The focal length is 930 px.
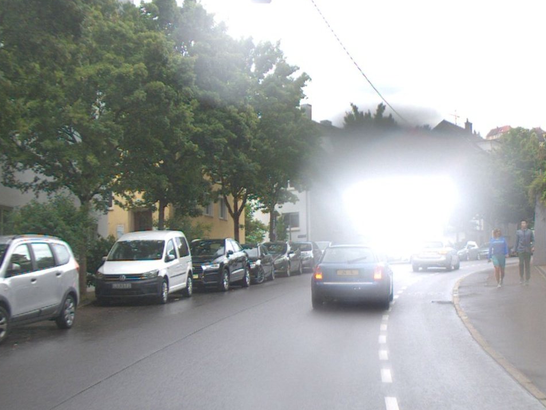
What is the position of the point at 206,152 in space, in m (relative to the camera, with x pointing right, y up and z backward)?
(-2.24, 1.68, -31.51)

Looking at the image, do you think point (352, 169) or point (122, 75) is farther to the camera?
point (352, 169)

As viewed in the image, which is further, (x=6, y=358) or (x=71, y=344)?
(x=71, y=344)

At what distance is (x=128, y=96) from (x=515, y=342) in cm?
1471

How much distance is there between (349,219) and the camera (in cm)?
7049

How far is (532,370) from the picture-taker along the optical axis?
1085 centimetres

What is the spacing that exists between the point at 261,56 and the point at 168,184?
43.5 feet

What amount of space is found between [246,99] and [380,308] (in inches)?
610

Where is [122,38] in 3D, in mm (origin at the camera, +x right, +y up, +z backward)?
(-4092, 4323, -25433)

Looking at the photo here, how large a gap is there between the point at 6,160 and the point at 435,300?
11.7m

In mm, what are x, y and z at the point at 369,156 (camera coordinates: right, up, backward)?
(6672, 3141, -63751)

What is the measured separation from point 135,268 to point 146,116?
4.68m

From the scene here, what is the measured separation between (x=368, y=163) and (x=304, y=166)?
21929 mm

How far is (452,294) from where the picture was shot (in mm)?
24128

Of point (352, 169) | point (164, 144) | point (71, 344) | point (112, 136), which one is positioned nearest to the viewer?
point (71, 344)

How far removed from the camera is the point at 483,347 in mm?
13350

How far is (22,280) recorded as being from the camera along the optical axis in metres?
15.3

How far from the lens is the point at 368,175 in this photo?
6337 centimetres

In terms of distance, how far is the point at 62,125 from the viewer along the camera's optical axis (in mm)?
24025

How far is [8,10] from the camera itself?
648 inches

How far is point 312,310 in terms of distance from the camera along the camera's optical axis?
19.8m

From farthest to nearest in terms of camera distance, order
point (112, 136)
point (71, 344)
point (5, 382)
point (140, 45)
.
1. point (140, 45)
2. point (112, 136)
3. point (71, 344)
4. point (5, 382)

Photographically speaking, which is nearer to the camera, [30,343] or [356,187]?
[30,343]
